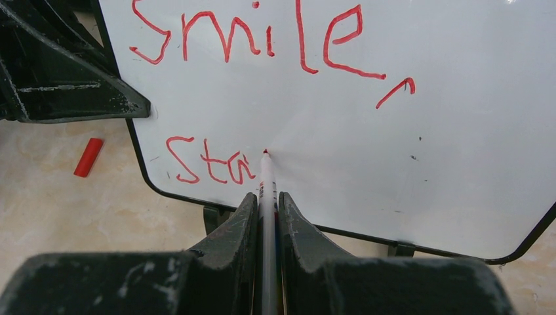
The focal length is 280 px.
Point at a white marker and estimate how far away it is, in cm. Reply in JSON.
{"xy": [269, 226], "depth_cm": 11.7}
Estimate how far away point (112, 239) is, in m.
0.27
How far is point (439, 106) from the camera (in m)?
0.16
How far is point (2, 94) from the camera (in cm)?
18.5
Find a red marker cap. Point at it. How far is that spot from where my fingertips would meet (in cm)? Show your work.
Where the fingertips would meet: at (270, 198), depth: about 14.9 cm
Red marker cap: at (89, 155), depth: about 28.9 cm
Forward = object depth - fingertip depth = 28.9 - 14.9 = 14.0 cm
Right of the fingertips: about -19.1 cm
Down from the fingertips: about -2.4 cm
Straight-line distance = sqrt(forward^2 + right^2 + down^2) = sqrt(14.0^2 + (-19.1)^2 + (-2.4)^2) = 23.8 cm
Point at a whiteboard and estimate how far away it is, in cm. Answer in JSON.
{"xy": [425, 172], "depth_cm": 18.0}
